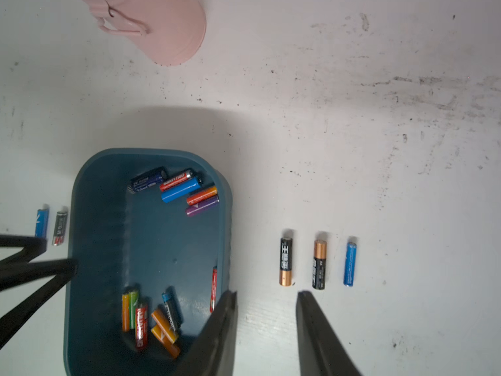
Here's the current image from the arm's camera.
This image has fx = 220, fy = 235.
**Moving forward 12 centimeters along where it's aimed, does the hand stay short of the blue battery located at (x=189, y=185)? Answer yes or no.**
yes

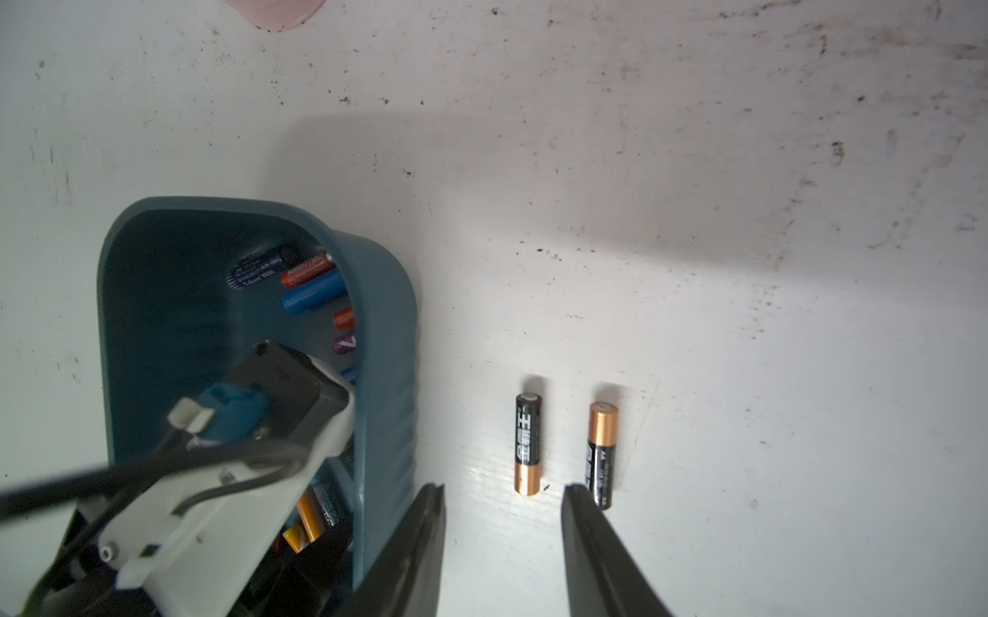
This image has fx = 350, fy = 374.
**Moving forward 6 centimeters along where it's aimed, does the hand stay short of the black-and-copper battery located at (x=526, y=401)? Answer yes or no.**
yes

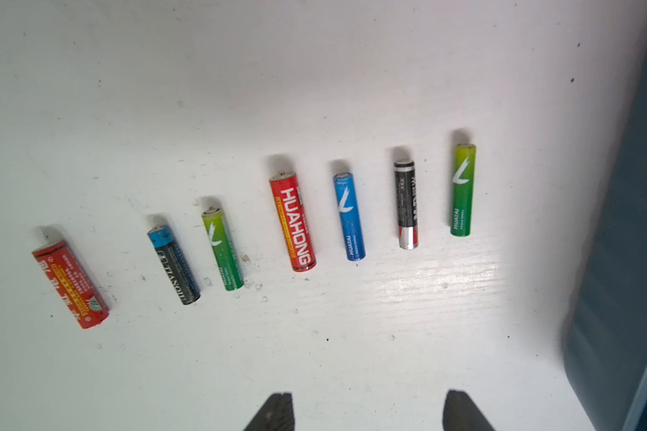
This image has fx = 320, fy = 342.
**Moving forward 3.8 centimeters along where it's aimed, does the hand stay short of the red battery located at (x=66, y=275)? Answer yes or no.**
yes

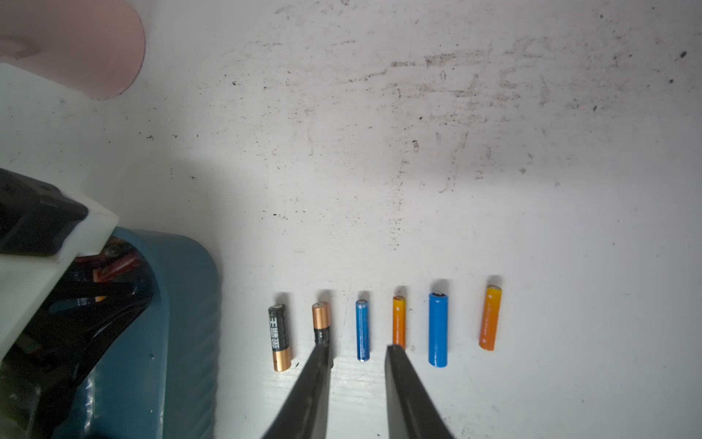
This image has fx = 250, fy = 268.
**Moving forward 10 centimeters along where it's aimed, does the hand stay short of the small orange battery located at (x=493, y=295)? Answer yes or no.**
no

